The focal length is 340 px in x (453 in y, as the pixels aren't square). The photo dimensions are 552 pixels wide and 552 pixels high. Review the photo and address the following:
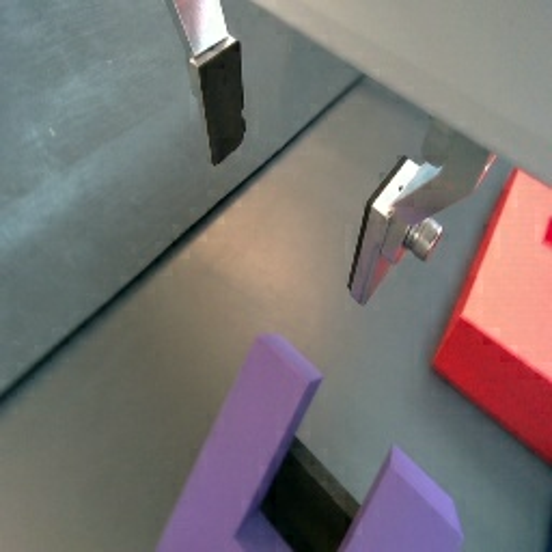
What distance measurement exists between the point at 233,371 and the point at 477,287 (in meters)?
0.179

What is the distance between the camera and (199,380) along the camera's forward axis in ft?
0.810

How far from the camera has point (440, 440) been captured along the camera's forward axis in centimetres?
23.4

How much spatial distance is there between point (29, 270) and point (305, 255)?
0.719 feet

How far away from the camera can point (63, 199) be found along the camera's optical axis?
0.256 meters

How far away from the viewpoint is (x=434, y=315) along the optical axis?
0.287m

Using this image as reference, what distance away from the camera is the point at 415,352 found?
0.268m

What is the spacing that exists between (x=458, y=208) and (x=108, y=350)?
35.6 centimetres

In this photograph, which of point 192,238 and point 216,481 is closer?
point 216,481

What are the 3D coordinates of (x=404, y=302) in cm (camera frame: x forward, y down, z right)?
(29.2, 1.8, 11.7)

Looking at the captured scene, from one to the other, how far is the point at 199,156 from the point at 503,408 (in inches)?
11.57

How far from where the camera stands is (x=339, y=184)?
0.369m

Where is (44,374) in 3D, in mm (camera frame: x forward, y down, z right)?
(242, 54, -164)

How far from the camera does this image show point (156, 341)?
0.260m

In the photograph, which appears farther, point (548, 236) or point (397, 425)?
point (548, 236)

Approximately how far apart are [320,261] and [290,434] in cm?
16.9

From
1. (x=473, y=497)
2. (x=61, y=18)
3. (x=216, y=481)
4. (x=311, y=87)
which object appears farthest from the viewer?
(x=311, y=87)

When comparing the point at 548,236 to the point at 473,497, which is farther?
the point at 548,236

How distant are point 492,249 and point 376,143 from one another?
196 mm

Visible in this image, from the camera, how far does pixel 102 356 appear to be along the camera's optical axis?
9.90 inches

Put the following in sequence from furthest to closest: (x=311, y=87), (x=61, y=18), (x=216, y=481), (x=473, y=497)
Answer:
(x=311, y=87) > (x=61, y=18) > (x=473, y=497) > (x=216, y=481)

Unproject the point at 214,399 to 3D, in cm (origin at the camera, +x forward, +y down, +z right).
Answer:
(24.0, 6.7, -3.9)

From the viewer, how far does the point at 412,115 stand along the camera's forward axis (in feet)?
1.480
